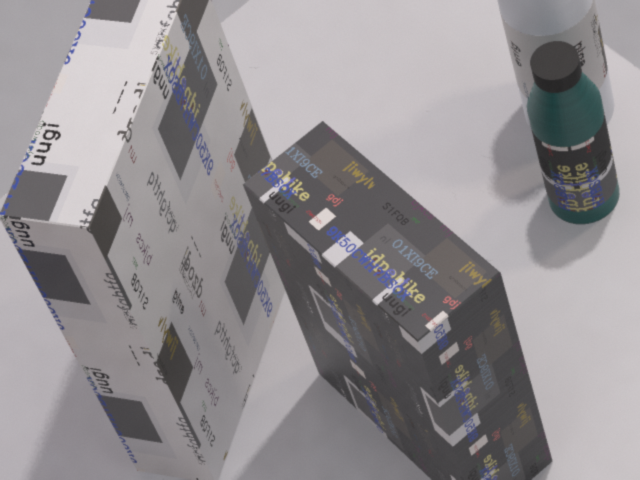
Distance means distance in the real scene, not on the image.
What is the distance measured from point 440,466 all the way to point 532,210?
0.220m

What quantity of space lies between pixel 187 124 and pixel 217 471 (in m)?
0.241

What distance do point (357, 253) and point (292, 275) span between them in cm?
10.1

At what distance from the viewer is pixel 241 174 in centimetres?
156.1

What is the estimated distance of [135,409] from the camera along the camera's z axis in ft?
5.025

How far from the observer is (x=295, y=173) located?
144.6 centimetres

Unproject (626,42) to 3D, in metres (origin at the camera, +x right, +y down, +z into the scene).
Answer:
(0.342, -0.220, 2.835)

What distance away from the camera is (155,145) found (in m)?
1.431

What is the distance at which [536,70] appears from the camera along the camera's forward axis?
5.049ft

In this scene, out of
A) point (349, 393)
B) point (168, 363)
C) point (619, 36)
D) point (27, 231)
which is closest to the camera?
point (27, 231)

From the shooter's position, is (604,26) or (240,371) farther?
(604,26)

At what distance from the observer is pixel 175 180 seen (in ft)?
4.804

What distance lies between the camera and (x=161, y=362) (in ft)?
4.851

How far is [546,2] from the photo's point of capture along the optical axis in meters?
1.565

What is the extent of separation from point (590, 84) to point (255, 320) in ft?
0.851

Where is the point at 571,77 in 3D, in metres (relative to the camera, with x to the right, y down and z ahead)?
(0.152, -0.098, 1.535)

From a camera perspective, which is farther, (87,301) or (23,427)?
(23,427)
